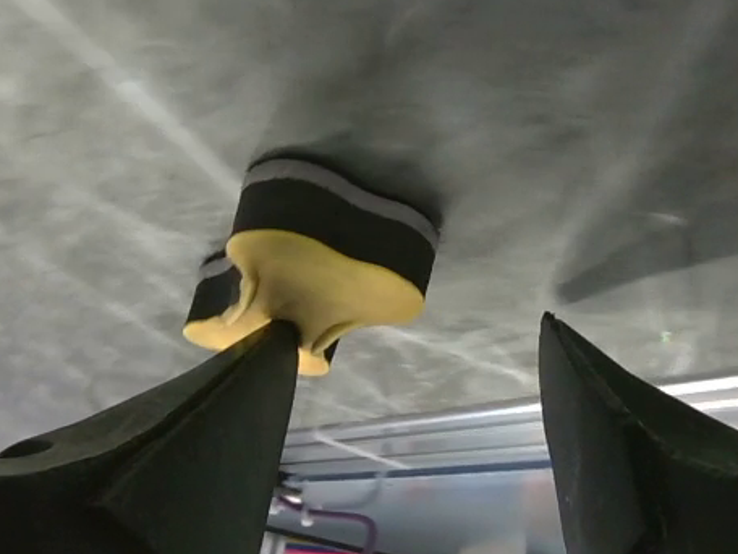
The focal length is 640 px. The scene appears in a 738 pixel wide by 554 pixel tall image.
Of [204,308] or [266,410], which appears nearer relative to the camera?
[266,410]

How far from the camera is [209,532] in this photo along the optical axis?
0.098m

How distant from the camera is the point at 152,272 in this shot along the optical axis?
6.97 inches

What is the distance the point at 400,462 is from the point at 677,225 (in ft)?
0.834

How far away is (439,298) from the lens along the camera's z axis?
0.159 meters

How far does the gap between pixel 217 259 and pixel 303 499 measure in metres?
0.368

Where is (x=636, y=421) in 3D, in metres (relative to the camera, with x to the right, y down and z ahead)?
(0.037, 0.020, 0.085)

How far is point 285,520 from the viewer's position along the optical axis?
0.659 m

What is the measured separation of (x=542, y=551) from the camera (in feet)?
1.942

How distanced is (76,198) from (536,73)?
0.353 feet

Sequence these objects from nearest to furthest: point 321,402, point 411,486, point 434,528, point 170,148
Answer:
1. point 170,148
2. point 321,402
3. point 411,486
4. point 434,528

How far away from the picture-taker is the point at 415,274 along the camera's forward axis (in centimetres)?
12.2

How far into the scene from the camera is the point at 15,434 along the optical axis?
478mm

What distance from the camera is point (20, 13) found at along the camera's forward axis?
0.100m

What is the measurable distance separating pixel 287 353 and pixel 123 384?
17.9cm

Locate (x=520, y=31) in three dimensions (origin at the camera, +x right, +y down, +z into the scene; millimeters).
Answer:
(20, -33, 83)

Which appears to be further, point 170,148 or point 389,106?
point 170,148

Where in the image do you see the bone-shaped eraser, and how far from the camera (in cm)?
(314, 266), 12.1 cm
